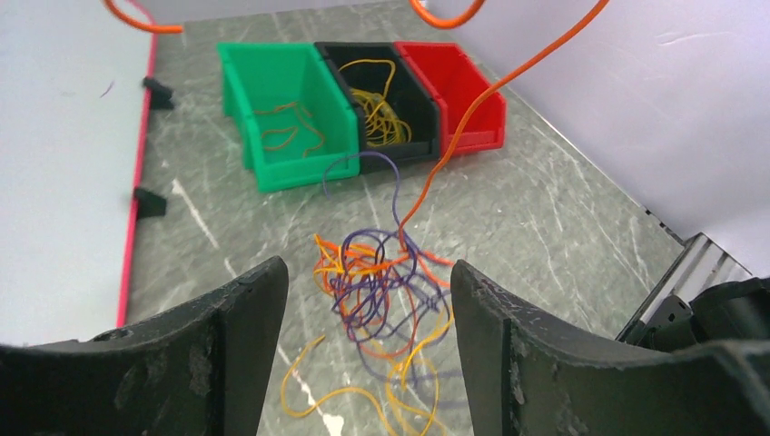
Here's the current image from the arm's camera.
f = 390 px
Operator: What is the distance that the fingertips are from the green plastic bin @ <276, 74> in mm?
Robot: 432 mm
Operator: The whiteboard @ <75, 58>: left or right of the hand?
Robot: left
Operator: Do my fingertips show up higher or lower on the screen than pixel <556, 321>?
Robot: higher
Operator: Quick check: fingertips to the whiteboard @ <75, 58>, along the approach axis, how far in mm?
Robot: 274 mm
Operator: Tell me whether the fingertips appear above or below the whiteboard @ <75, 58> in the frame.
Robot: below
